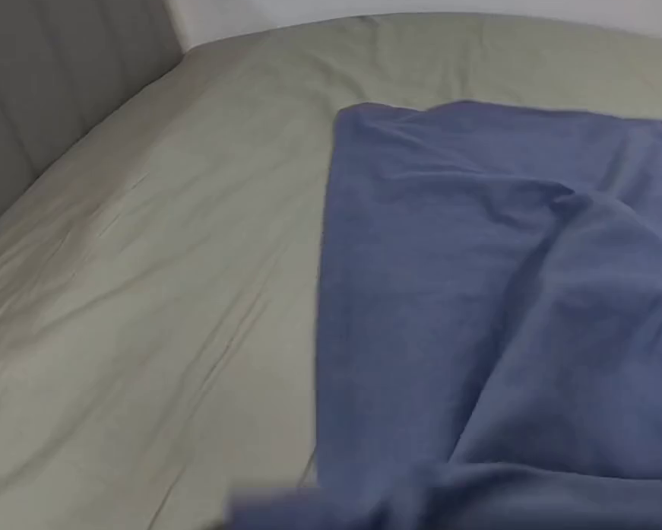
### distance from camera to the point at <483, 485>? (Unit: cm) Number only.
12.6

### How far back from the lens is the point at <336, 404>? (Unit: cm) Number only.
19.1

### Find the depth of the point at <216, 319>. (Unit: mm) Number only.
247

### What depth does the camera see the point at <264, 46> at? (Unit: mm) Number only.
819

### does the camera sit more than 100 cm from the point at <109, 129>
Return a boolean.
False

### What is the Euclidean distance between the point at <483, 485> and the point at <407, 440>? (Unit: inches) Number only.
1.9

